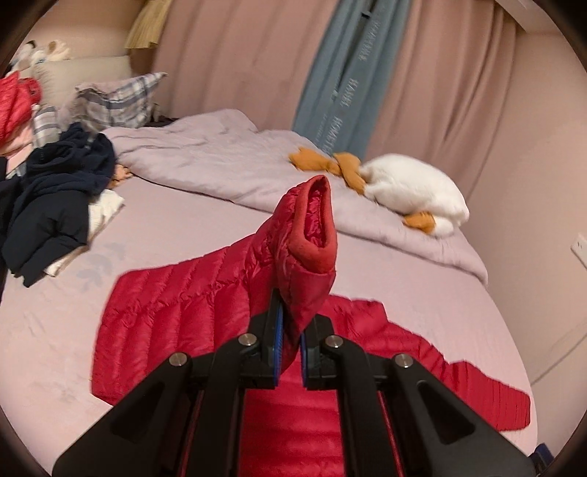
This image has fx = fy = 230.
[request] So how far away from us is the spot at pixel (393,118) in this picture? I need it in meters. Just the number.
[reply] 1.05
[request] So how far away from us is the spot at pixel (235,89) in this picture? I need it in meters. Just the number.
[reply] 1.06
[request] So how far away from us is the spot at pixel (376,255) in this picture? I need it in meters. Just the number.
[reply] 0.61
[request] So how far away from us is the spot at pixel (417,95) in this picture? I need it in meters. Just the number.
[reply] 0.95
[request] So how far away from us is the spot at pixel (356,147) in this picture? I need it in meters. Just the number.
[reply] 1.20
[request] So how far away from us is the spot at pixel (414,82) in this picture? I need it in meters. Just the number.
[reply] 0.90
